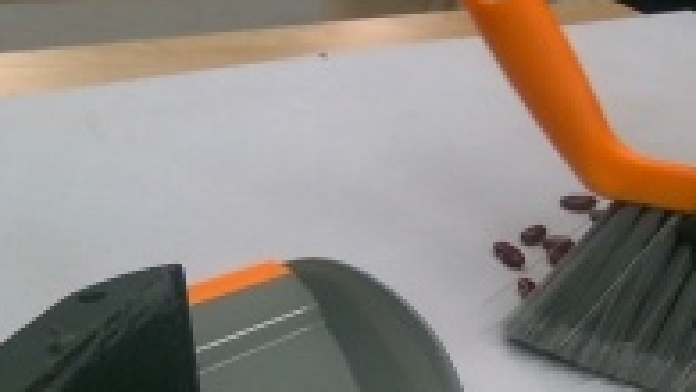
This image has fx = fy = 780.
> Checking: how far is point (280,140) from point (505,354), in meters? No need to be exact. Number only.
0.17
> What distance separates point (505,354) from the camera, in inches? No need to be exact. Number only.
10
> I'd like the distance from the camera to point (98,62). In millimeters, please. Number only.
491
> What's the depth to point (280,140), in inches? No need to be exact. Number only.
15
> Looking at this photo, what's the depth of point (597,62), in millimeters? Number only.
543
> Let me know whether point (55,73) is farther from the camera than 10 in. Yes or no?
Yes.
